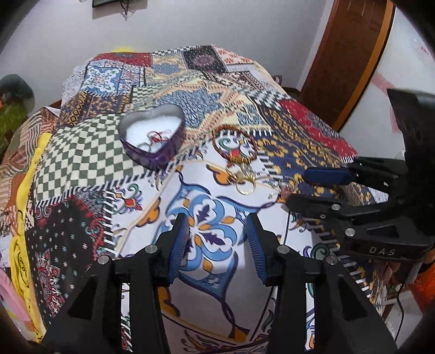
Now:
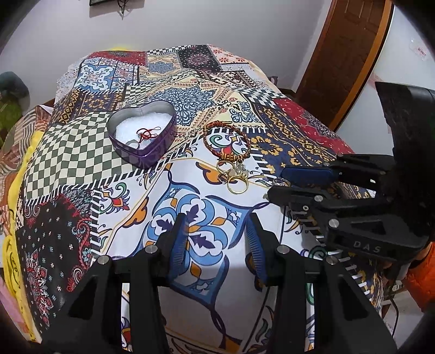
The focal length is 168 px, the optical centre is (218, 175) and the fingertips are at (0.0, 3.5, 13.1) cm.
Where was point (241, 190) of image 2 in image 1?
[249, 191]
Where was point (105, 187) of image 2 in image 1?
[117, 188]
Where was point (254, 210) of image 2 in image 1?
[260, 210]
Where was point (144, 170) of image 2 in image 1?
[155, 171]
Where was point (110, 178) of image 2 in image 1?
[122, 179]
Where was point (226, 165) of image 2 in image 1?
[234, 167]
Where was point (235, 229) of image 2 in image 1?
[243, 227]
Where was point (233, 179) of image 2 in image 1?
[241, 181]
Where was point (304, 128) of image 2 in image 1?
[309, 130]
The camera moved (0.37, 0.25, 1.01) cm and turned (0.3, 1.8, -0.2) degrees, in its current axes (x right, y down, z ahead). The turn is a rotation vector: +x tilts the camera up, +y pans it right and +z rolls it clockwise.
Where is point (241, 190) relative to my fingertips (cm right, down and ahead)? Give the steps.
Match in image 1: (249, 191)
Lens distortion: small
With the camera's turn undone = (249, 191) rotated by (-0.3, -1.8, 0.2) degrees = (244, 192)
Shift in x = 244 - 241 = 3 px, too small to triangulate
Estimated depth ≈ 15.1 cm
Right of the camera = (x - centre x) · depth / focal length = (241 - 218) · 15.1 / 168 = 2.1 cm
Down from the camera = (y - centre y) · depth / focal length = (190 - 175) · 15.1 / 168 = 1.3 cm
Offset = (right, down, depth) - fingertips = (2.1, 1.3, 15.1) - (0.0, 3.5, 13.1) = (2.1, -2.2, 2.0) cm
Between the fingers? no
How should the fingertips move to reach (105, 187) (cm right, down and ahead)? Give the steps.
Match in image 1: (117, 188)
Lens distortion: too large to triangulate
Estimated depth ≈ 17.2 cm
Right of the camera ≈ -13.9 cm
Down from the camera ≈ 1.4 cm
Offset = (right, down, depth) - fingertips = (-13.9, 1.4, 17.2) - (0.0, 3.5, 13.1) = (-13.9, -2.1, 4.1) cm
Between the fingers? no
